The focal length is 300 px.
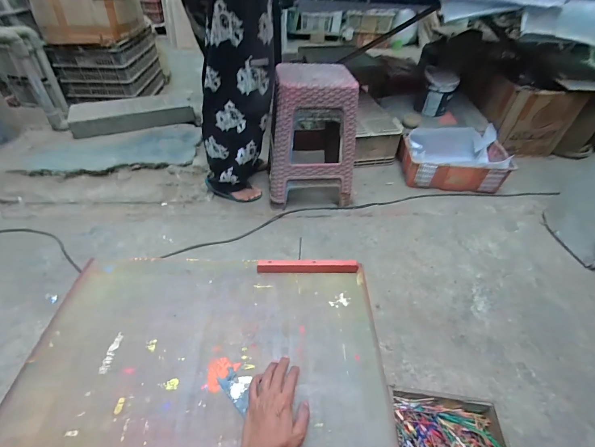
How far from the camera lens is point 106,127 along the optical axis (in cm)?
156.9

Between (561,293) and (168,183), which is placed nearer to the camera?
(561,293)

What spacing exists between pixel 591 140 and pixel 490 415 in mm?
1763

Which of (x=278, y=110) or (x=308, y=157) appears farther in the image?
(x=308, y=157)

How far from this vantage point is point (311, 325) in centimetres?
59.9

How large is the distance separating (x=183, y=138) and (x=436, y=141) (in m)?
1.391

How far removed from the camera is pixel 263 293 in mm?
639

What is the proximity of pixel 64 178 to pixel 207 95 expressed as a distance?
813 mm

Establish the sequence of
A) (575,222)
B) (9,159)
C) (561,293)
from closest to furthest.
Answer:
(561,293) → (575,222) → (9,159)

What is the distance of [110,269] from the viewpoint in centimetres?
66.4

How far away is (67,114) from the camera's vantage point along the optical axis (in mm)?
1500

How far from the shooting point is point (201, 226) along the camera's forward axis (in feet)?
3.901

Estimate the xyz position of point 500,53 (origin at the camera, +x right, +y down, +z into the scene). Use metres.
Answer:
(1.249, -1.046, 1.873)

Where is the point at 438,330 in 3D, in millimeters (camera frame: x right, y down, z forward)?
(440, 334, 953)

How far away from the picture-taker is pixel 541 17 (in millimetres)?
1243

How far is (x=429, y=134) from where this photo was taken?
174.4 cm

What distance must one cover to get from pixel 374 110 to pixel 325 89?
0.670m

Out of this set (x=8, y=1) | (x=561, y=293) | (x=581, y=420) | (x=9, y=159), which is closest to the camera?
(x=581, y=420)

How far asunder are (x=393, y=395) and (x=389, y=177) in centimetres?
104.1

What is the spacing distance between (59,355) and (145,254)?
1.886ft

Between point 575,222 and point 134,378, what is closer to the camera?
point 134,378

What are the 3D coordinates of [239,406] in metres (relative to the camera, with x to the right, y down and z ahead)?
(-0.094, 0.295, 0.493)

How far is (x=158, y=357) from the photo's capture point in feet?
1.764
